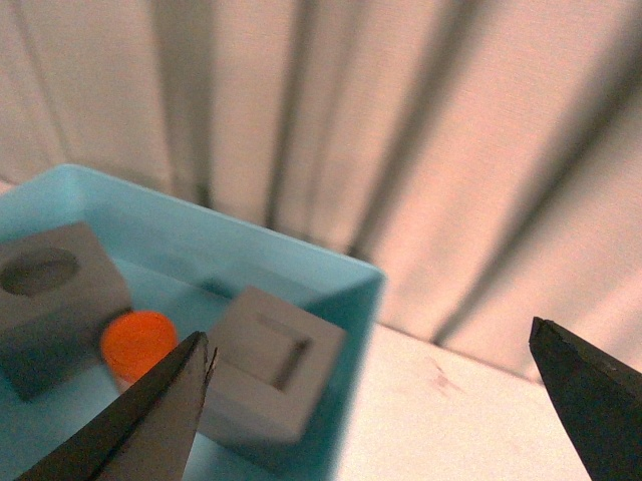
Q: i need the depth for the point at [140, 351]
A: approximately 26.0 cm
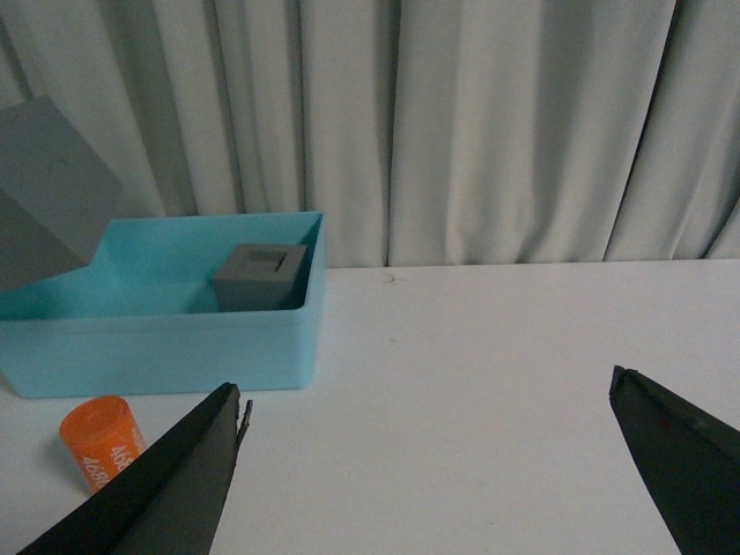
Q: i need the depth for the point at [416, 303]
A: approximately 61.4 cm
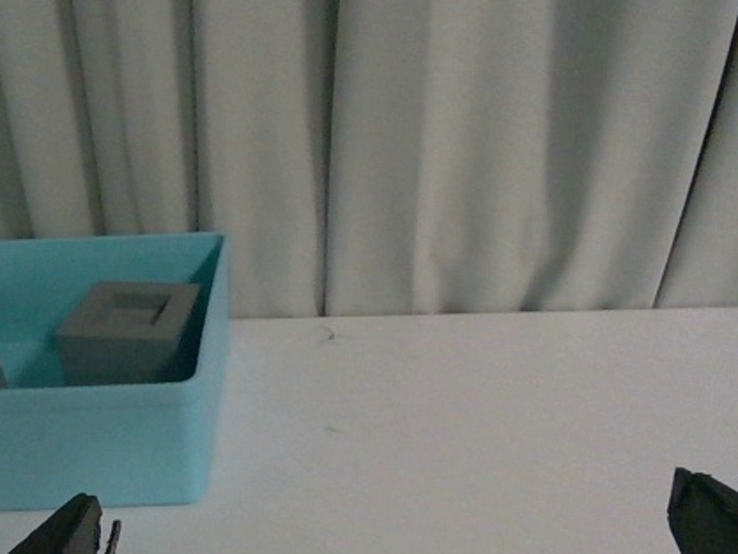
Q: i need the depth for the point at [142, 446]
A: approximately 42.4 cm
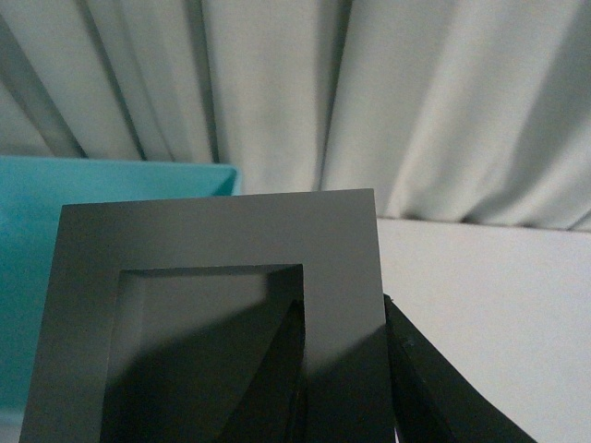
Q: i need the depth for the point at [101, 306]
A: approximately 9.3 cm
